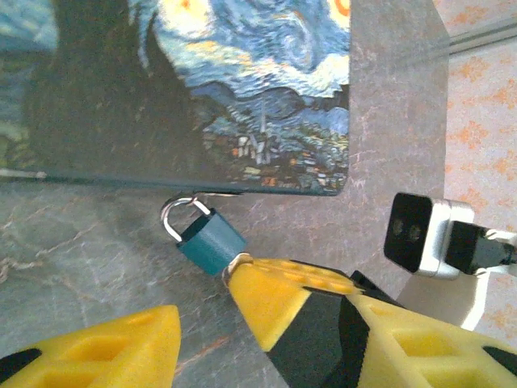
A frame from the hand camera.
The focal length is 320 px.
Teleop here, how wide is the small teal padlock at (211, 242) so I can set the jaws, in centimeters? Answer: About 2.4cm
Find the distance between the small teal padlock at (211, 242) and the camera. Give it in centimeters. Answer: About 14.6cm
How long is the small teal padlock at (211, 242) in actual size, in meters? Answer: About 0.043m
